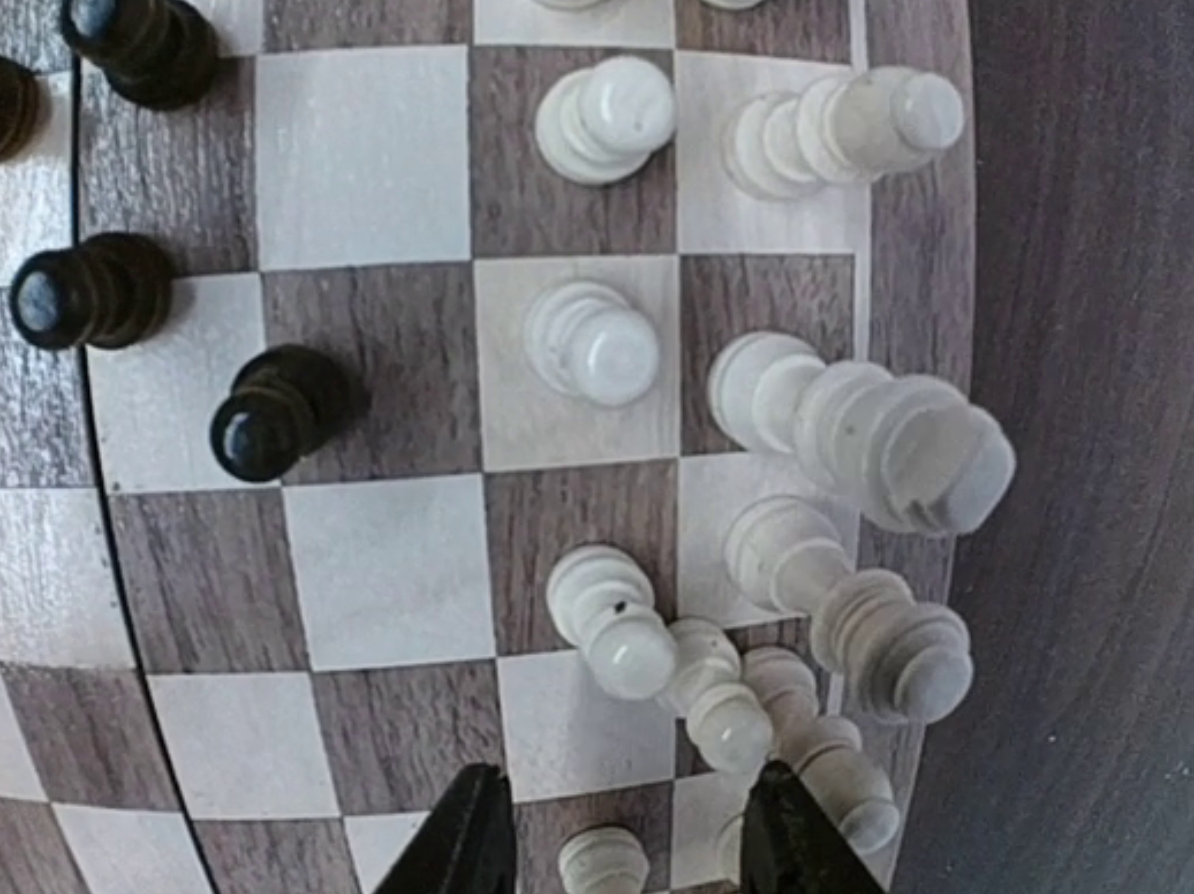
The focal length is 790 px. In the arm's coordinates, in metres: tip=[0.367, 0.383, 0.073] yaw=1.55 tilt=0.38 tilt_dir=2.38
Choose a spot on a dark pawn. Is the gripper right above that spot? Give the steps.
Dark pawn: at (155, 49)
Going straight down, the gripper lands at: (580, 689)
Error right in the picture ≈ -0.053 m
Error up in the picture ≈ 0.097 m
Picture right, in the arm's axes = (cos(yaw), sin(yaw)) = (cos(1.55), sin(1.55)) = (0.021, 1.000)
Picture up, in the arm's axes = (-sin(yaw), cos(yaw)) = (-1.000, 0.021)
Move = error right × picture right + error up × picture up = -0.053 × (0.021, 1.000) + 0.097 × (-1.000, 0.021) = (-0.098, -0.051) m
Target = tip + move = (0.367, 0.383) + (-0.098, -0.051) = (0.269, 0.332) m
Length of the move = √((-0.098)² + (-0.051)²) = 0.110 m
Lined up (within 0.02 m)? 0.110 ≥ 0.02, so no
